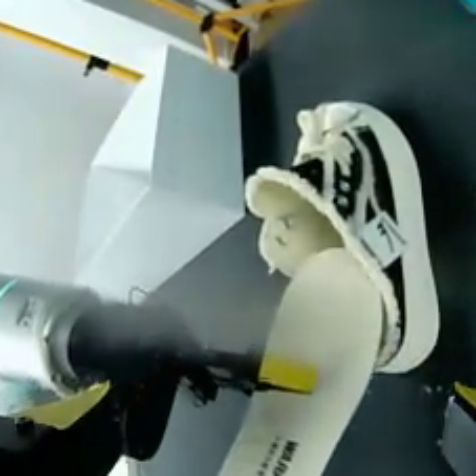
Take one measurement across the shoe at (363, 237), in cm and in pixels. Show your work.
Physical size ≈ 13.4 cm
Endpoints: (262, 252), (423, 229)
Size in the image = sqrt((423 - 262)^2 + (252 - 229)^2) = 163 px
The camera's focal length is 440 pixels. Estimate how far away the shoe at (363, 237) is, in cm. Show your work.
Distance from the camera = focal length * physical size / size in the image = 440 * 13.4 / 163 = 36.2 cm
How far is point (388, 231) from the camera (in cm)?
32.9
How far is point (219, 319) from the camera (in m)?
0.586
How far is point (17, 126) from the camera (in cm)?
157.9
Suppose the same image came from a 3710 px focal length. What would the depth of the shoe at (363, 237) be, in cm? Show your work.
Distance from the camera = focal length * physical size / size in the image = 3710 * 13.4 / 163 = 305.0 cm
